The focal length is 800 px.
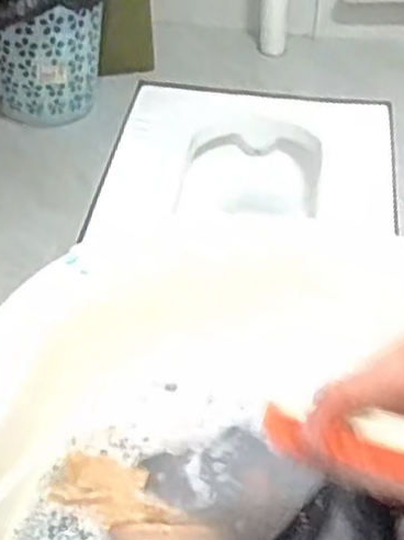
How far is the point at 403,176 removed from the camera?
121.9 centimetres

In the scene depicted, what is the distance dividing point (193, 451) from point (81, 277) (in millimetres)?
186

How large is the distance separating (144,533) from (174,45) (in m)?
1.052

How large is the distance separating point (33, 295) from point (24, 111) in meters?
0.662

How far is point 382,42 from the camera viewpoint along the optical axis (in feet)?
5.073

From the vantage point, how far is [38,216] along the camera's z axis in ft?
3.694

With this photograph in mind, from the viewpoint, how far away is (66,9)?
3.899ft

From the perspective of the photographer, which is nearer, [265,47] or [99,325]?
[99,325]

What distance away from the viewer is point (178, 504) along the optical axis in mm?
673

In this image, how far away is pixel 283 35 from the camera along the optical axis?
5.223 ft

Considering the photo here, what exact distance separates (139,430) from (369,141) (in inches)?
29.42

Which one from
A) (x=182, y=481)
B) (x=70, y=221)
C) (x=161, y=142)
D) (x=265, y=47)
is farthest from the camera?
(x=265, y=47)

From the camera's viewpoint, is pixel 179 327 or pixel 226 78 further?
pixel 226 78

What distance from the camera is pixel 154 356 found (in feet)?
2.552

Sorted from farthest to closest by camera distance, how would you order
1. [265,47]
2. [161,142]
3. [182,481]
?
[265,47], [161,142], [182,481]

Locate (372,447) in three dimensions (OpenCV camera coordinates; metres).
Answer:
(0.110, 0.114, 0.501)

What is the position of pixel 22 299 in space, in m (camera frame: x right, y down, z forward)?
(-0.154, 0.026, 0.698)

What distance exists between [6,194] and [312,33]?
2.446 feet

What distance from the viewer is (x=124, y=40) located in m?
1.384

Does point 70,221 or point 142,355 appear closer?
point 142,355

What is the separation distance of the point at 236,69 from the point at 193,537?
0.994 m

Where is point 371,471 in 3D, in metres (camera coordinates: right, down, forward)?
(0.111, 0.131, 0.506)

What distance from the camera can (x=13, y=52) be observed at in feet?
4.006
